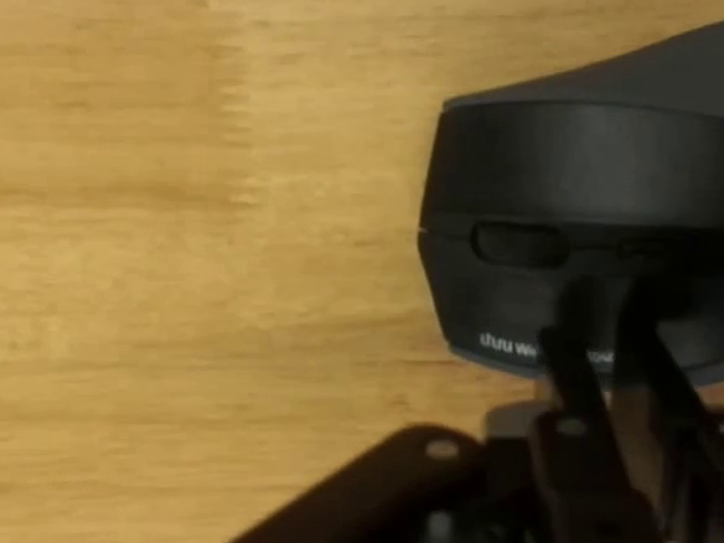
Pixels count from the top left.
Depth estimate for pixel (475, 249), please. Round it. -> 0.17 meters
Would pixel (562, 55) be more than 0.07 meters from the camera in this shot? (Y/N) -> Y
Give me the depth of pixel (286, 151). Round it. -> 0.19 meters
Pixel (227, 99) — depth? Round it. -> 0.19 meters
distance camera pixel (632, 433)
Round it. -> 0.16 meters
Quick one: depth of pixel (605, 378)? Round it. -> 0.17 meters
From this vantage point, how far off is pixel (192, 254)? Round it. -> 0.20 meters
